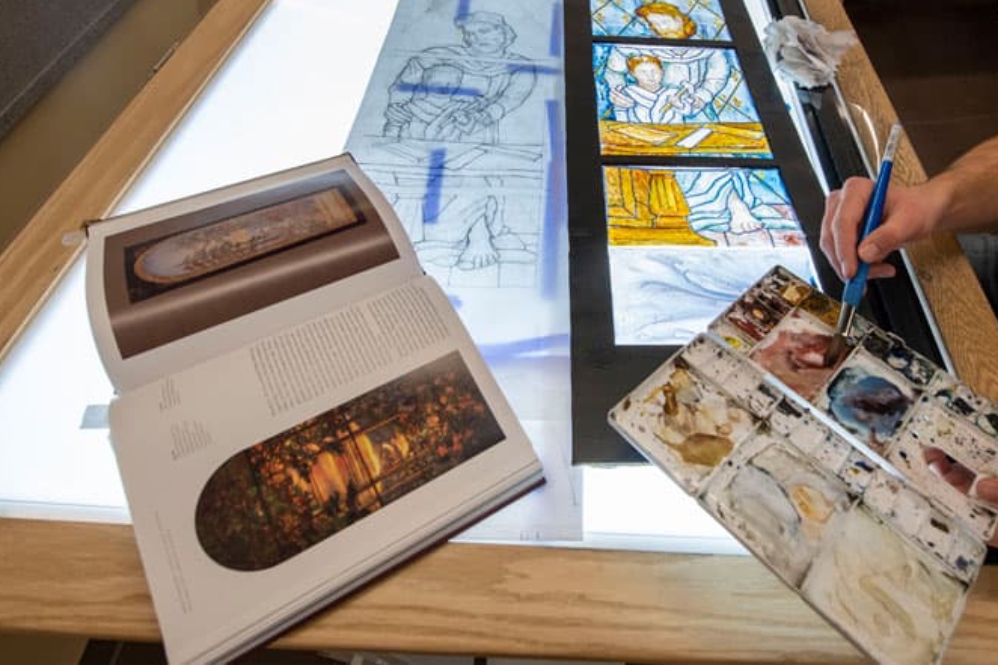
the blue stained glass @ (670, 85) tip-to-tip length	0.18 meters
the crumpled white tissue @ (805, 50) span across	0.09 meters
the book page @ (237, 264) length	0.26 meters
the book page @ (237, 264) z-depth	0.63 meters
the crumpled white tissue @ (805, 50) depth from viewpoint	0.91 meters
